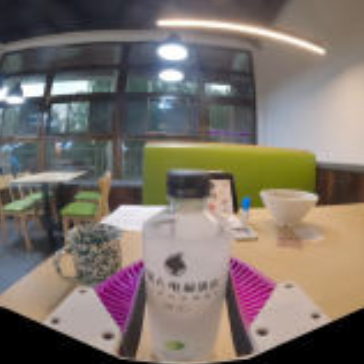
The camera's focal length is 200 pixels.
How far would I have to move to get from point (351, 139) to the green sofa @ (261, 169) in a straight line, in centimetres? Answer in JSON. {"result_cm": 80}
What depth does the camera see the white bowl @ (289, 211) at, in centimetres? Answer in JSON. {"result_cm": 54}
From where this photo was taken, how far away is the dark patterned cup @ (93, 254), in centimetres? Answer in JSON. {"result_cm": 25}
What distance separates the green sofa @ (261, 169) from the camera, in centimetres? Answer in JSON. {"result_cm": 140}
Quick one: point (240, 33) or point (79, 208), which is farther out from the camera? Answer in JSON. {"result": "point (240, 33)"}
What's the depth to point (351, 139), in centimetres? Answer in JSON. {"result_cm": 108}
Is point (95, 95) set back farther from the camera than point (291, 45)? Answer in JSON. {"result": true}
